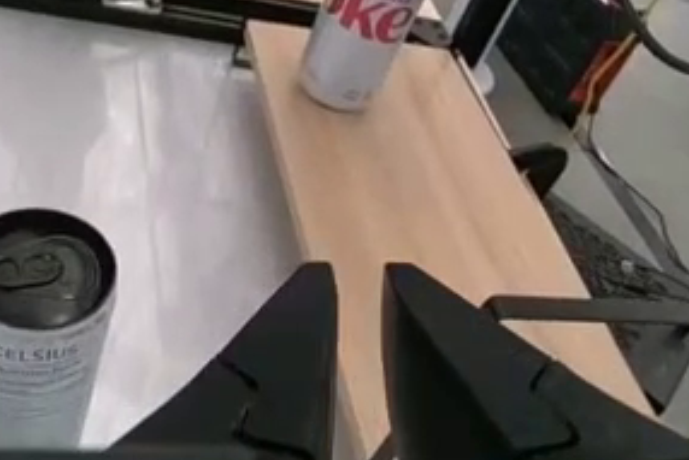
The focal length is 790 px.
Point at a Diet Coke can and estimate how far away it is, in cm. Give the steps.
Pixel: (369, 6)
Edges: (325, 3), (401, 40)
Span in pixels = √((401 - 325)² + (40 - 3)²) = 85 px
Physical span ≈ 6.0 cm
Depth = focal length × physical span / span in pixels = 790 × 6.0 / 85 = 55.8 cm
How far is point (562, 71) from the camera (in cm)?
268.3
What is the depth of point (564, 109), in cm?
267.1
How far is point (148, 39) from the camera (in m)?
0.685
